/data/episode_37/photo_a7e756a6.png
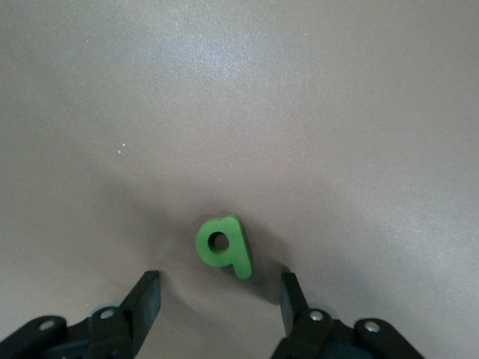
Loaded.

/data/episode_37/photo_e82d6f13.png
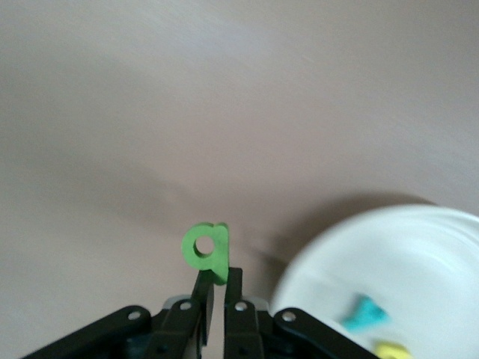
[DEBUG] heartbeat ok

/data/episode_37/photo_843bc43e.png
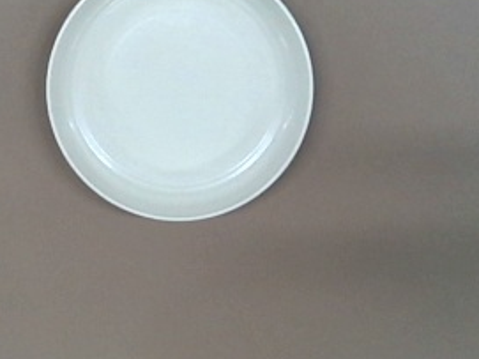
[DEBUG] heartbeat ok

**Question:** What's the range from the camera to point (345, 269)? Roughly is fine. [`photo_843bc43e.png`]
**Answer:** Seen from the camera, point (345, 269) lies at a depth of 59 centimeters.

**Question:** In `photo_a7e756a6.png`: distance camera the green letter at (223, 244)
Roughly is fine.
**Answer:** From where the picture was taken, the green letter at (223, 244) is about 15 centimeters away.

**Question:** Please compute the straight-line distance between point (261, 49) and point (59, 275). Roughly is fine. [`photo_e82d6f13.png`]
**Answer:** Measured in 3D, the distance from point (261, 49) to point (59, 275) is 25 centimeters.

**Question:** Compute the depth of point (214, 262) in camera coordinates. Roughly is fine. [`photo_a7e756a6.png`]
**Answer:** The range from the camera to point (214, 262) is 14 centimeters.

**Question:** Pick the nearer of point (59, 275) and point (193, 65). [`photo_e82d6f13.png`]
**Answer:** Depth-wise, of point (59, 275) and point (193, 65), the nearer is point (193, 65).

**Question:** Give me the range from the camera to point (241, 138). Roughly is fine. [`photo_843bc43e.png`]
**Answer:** The estimated depth of point (241, 138) from the camera is 54 centimeters.

